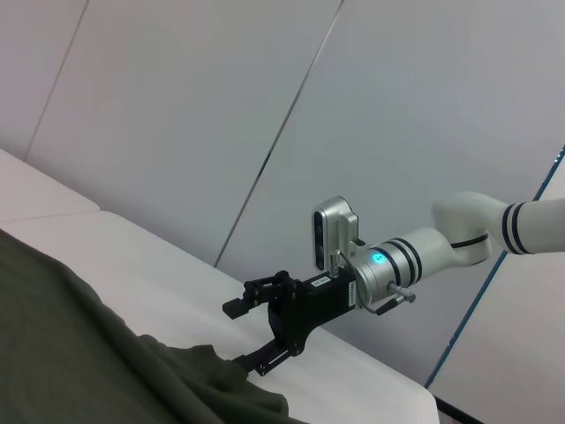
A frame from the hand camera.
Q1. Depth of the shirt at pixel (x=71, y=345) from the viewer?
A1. 462 mm

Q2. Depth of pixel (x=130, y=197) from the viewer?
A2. 884 mm

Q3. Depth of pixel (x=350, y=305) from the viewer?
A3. 556 mm

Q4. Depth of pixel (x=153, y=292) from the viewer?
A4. 647 mm

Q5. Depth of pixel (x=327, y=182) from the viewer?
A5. 824 mm

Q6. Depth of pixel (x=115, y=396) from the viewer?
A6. 425 mm

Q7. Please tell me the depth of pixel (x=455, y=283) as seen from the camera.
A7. 803 mm

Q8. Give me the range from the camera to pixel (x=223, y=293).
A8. 755 mm

